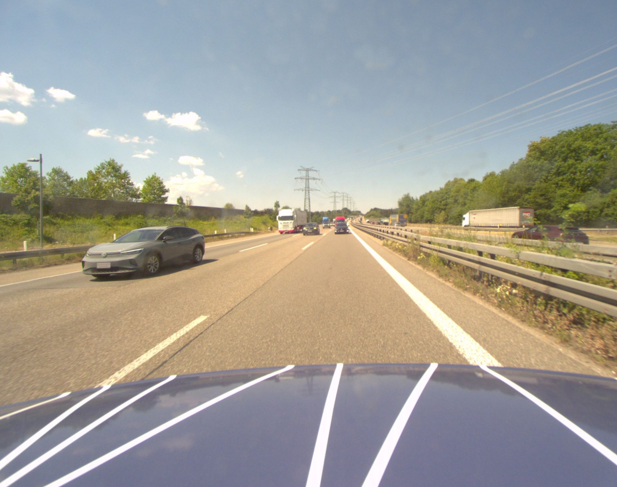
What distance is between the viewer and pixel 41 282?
10.5 meters

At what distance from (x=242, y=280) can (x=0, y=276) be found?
10289 mm

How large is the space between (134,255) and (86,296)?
1714 mm

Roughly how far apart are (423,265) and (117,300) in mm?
8556

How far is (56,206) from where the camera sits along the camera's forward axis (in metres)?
29.8

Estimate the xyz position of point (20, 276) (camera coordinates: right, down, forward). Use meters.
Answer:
(-10.83, 1.21, 12.12)

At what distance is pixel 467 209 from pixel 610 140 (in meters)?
32.3

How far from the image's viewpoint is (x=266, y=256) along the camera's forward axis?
48.9ft

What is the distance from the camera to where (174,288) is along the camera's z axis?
27.1 feet

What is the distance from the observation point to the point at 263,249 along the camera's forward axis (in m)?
18.8

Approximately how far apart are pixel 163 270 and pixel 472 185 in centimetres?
7928

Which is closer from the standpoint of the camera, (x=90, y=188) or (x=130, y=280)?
(x=130, y=280)

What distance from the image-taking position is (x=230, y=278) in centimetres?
926

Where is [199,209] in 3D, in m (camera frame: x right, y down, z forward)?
(-20.91, -6.93, 57.47)

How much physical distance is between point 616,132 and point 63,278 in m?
70.0

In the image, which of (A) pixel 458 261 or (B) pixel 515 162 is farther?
(B) pixel 515 162

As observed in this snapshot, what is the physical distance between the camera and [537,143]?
49437 millimetres

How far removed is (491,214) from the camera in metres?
47.6

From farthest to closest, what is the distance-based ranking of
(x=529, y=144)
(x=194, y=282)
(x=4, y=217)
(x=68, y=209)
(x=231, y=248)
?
(x=529, y=144) > (x=68, y=209) > (x=4, y=217) > (x=231, y=248) > (x=194, y=282)

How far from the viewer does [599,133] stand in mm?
42646

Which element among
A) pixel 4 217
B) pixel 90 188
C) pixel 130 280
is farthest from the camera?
pixel 90 188

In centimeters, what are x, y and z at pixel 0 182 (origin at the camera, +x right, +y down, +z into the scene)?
(-4965, -1026, 5123)

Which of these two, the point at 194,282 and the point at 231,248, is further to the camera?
the point at 231,248
